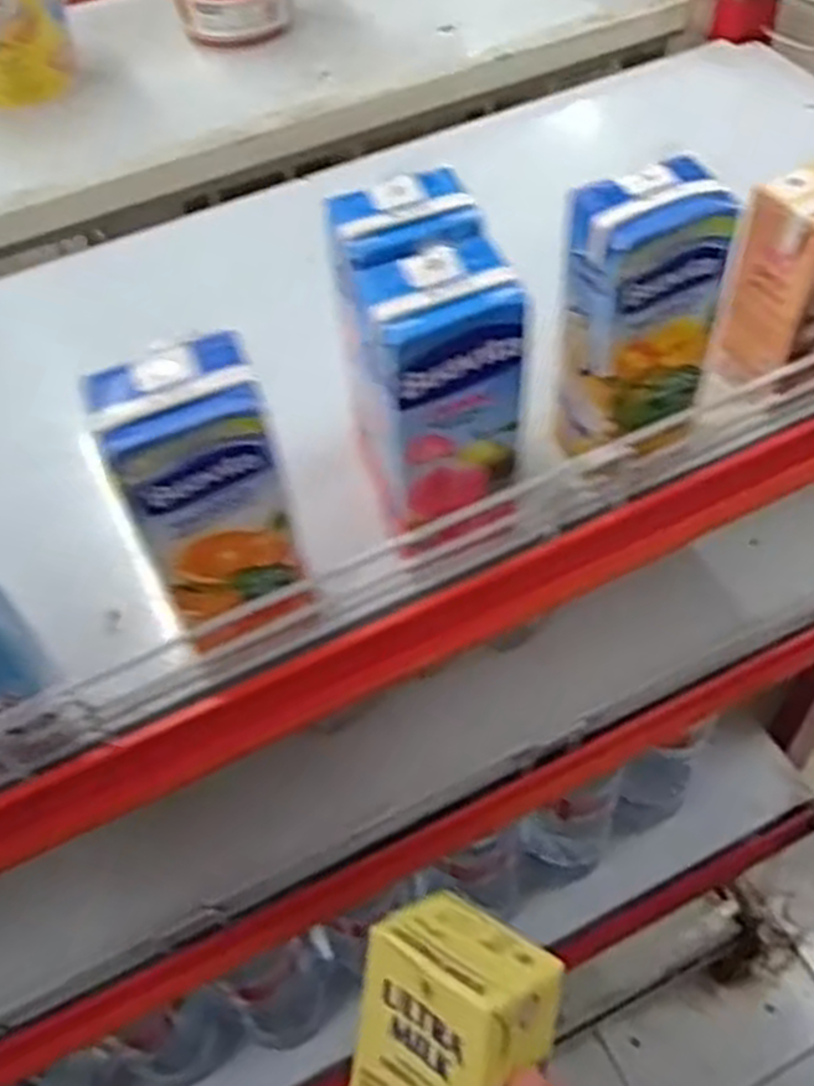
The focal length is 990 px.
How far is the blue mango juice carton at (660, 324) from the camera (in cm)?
38.7
